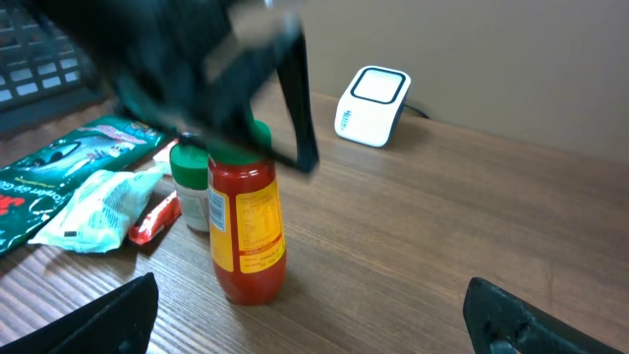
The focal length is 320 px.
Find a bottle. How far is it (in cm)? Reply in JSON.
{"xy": [248, 242], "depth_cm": 22.4}
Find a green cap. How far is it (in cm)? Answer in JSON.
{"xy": [189, 157], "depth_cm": 28.6}
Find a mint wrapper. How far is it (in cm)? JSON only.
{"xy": [110, 143], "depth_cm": 42.7}
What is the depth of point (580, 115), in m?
0.49
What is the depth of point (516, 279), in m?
0.31
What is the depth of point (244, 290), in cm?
24.9
